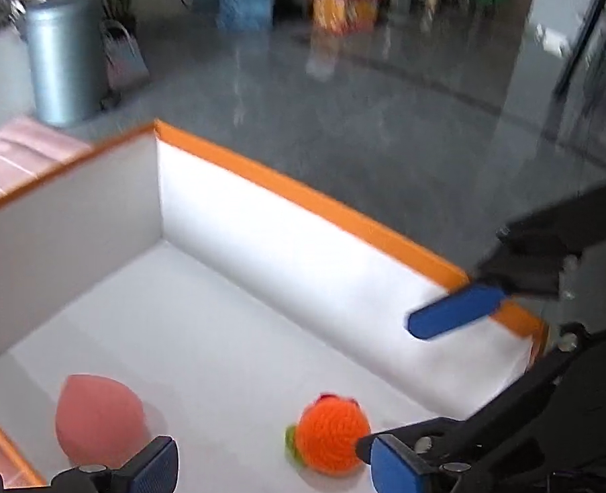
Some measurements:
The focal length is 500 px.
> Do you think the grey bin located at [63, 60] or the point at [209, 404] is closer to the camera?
The point at [209, 404].
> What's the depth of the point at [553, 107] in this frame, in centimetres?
224.0 centimetres.
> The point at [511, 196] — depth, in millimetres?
1444 millimetres.
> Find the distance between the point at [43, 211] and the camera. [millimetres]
294 millimetres.
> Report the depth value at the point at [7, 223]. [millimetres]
272 millimetres.
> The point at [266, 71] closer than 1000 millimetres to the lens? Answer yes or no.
No.
